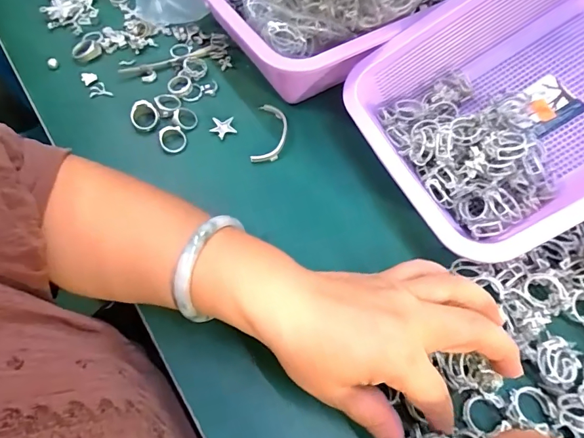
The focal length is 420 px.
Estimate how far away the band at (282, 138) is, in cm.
38.3
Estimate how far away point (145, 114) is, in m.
0.383
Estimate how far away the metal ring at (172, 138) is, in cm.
37.4
